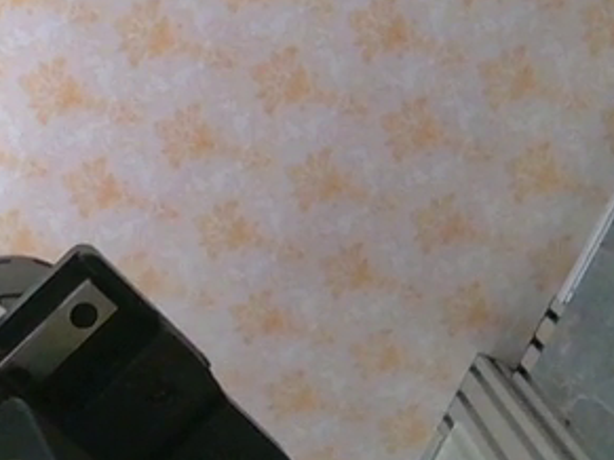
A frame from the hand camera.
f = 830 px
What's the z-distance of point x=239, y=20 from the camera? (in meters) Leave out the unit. 0.692
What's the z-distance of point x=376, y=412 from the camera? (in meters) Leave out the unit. 0.844
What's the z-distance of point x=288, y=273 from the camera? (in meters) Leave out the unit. 0.777
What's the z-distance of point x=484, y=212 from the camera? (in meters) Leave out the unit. 0.790
